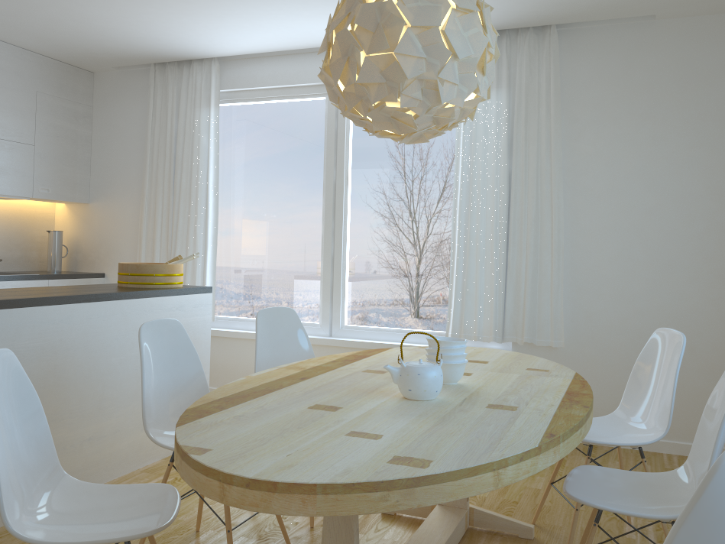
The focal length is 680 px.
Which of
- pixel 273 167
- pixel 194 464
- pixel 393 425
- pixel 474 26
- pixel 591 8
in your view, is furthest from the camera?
pixel 273 167

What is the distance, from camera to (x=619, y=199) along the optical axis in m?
4.29

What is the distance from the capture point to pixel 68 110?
222 inches

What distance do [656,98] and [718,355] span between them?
5.33ft

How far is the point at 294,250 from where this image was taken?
526 cm

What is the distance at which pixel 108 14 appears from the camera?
171 inches

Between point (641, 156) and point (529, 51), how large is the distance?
100 cm

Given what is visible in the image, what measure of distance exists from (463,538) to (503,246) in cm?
209

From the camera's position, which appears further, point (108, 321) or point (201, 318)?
point (201, 318)

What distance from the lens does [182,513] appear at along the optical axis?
3.09m

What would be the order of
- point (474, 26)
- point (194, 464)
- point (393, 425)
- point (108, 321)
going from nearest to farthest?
point (194, 464) → point (393, 425) → point (474, 26) → point (108, 321)

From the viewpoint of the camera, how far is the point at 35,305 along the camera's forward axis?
2.98 meters

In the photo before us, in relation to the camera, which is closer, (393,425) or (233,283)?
(393,425)

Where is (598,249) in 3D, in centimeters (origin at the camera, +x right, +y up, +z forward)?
(152, 15, 434)

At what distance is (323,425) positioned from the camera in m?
1.81

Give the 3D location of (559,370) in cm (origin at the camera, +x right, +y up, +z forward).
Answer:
(81, -40, 279)

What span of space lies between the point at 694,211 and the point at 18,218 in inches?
204

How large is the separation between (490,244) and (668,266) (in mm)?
1104

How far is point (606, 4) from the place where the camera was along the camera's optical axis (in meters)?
3.94

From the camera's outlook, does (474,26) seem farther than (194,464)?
Yes

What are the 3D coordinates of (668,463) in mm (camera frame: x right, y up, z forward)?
(1795, -1119, 4016)

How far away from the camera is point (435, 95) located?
2188 millimetres

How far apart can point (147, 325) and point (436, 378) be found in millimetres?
1182
